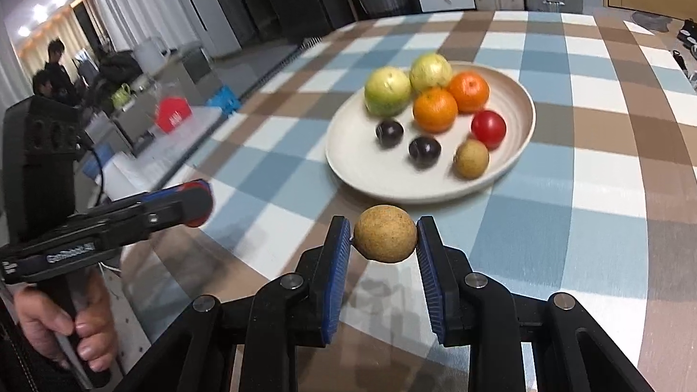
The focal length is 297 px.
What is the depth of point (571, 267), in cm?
16.5
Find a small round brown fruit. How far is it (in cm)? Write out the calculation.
Position in the image: (385, 233)
Edges: (382, 262), (389, 204)
Size in the image = sqrt((389 - 382)^2 + (262 - 204)^2) = 58 px
Physical size: about 2.6 cm
Depth = focal length * physical size / size in the image = 297 * 2.6 / 58 = 13.3 cm
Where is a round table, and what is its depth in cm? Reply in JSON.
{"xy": [608, 168], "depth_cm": 21.0}
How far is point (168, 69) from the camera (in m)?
1.22
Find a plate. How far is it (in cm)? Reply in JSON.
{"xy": [353, 153], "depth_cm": 31.2}
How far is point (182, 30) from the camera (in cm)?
299.9
